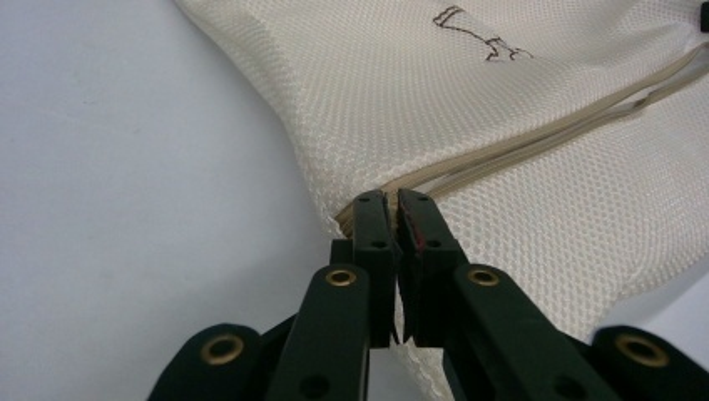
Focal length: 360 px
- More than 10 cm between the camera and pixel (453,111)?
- Yes.
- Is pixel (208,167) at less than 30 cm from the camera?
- Yes.
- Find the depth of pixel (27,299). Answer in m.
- Approximately 0.13 m.
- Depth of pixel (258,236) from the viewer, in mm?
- About 165 mm from the camera.
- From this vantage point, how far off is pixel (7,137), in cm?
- About 17 cm.
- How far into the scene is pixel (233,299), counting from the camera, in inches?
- Close to 6 in.
